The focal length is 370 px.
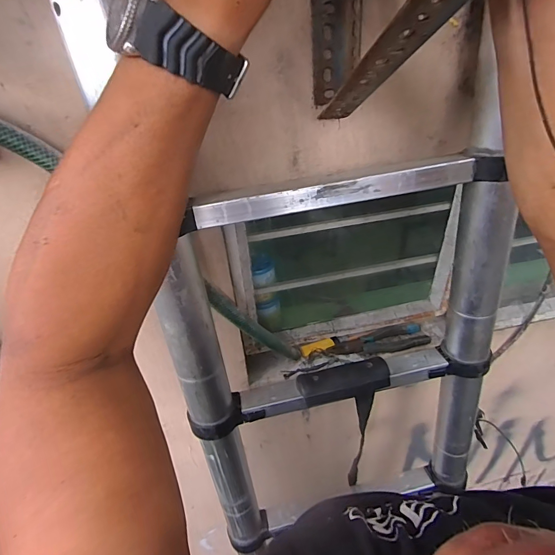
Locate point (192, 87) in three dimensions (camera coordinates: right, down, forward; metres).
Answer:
(-0.045, -0.101, 0.195)

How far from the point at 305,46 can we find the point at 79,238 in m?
0.306

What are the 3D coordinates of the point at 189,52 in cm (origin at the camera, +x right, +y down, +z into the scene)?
(-4.4, -11.3, 18.3)

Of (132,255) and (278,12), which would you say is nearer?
(132,255)

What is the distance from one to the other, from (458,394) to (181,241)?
1.618 ft

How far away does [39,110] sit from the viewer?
0.363 metres

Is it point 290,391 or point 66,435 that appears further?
point 290,391

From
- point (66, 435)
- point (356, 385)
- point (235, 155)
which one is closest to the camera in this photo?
point (66, 435)

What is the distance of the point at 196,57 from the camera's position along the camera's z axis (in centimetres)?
18.6

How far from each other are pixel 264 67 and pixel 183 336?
1.008 feet

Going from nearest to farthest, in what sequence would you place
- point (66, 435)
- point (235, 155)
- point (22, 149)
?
1. point (66, 435)
2. point (22, 149)
3. point (235, 155)

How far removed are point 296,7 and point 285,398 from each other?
46.7 cm

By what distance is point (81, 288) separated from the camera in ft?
0.694

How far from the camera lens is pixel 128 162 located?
20.1 cm

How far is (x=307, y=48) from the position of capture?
37.6 centimetres

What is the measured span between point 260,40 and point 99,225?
27.3cm

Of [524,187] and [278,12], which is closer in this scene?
[524,187]

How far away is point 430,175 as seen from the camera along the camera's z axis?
1.327 ft

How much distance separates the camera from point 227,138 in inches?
16.39

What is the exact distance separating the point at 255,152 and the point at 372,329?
471 millimetres

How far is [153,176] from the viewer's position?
8.32 inches

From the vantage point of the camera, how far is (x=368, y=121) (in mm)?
439

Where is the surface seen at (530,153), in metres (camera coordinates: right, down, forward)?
(0.177, -0.086, 0.256)
